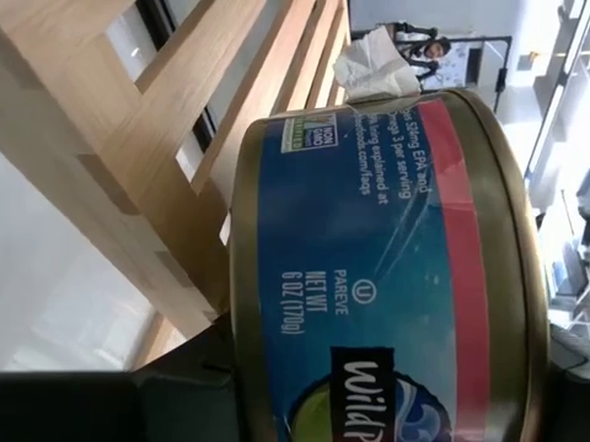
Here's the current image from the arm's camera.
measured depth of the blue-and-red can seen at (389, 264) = 0.062 metres
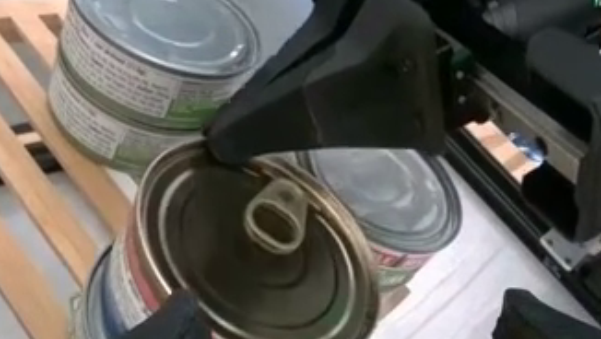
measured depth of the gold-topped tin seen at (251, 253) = 0.184 metres
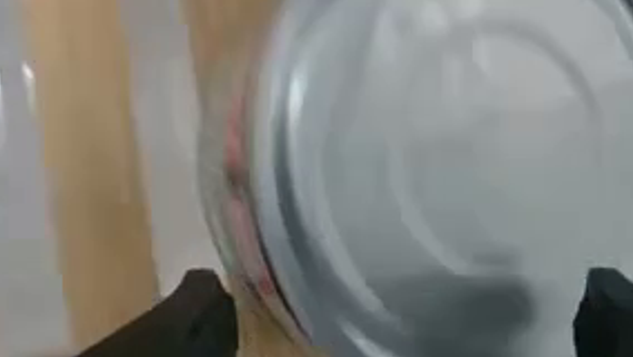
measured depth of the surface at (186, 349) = 0.081 metres
